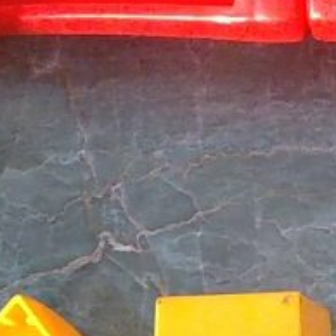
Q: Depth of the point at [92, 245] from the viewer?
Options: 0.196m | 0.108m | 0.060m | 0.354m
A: 0.196m
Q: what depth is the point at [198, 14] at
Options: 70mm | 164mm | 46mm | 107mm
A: 164mm
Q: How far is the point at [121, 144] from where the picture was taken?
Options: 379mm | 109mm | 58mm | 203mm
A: 203mm
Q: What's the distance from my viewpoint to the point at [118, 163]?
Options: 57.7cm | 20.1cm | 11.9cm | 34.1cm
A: 20.1cm
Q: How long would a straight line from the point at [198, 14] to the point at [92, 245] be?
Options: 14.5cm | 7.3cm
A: 7.3cm
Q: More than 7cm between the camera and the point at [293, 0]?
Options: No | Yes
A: Yes
